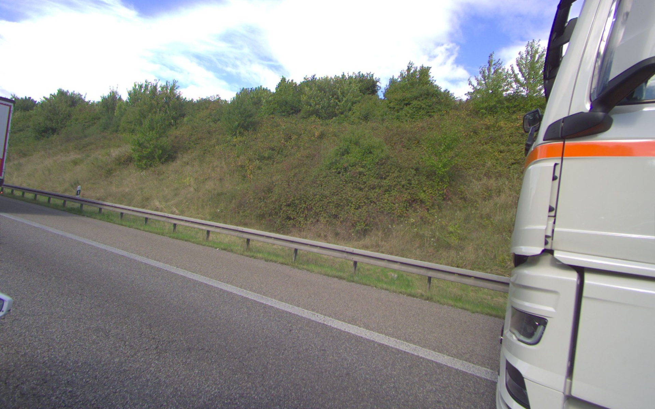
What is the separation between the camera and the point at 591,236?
1820 millimetres

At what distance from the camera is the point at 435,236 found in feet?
40.1

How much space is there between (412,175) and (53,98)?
228 feet

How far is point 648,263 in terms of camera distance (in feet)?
5.53

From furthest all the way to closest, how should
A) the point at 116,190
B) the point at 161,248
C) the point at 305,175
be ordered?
the point at 116,190, the point at 305,175, the point at 161,248

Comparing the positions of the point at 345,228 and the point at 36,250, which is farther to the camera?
the point at 345,228

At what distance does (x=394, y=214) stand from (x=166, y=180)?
55.8 feet

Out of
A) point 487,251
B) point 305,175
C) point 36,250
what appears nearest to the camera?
point 36,250

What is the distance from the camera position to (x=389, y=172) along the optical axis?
1537 centimetres

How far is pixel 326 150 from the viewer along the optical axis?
2051cm

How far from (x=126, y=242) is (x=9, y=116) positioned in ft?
24.6

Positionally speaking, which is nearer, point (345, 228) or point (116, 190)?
point (345, 228)

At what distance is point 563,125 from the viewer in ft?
6.18

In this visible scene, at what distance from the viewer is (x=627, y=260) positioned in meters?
1.74

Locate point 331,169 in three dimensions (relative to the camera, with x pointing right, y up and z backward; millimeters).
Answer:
(126, 2066, -16409)

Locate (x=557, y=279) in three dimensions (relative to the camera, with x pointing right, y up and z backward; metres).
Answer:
(1.28, -0.36, -1.89)

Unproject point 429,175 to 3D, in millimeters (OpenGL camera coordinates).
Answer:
(4885, 1785, -16356)

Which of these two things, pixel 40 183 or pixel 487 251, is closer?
pixel 487 251

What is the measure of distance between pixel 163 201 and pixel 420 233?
617 inches

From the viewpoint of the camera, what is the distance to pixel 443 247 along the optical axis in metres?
11.6

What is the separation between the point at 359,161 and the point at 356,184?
121cm

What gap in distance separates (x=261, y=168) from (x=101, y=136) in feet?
102

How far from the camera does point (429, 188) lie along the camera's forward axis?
1432 cm
